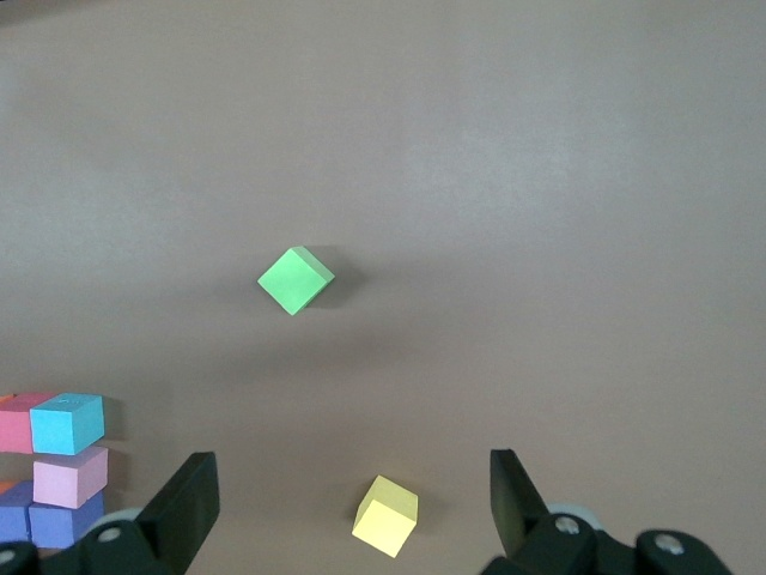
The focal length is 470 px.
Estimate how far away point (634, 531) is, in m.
0.620
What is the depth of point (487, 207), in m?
0.574
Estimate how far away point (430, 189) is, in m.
0.577
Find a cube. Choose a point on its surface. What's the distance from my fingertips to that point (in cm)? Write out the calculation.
Where the fingertips would meet: at (355, 458), depth ≈ 16.4 cm
Cube: at (387, 515), depth ≈ 58.8 cm
Ahead = object depth − fingertip depth = 58.8 − 16.4 = 42.4 cm
Right of the fingertips ≈ 1.2 cm
Down from the fingertips ≈ 22.9 cm
Distance = √(ahead² + right² + down²) = √(42.4² + 1.2² + 22.9²) = 48.2 cm
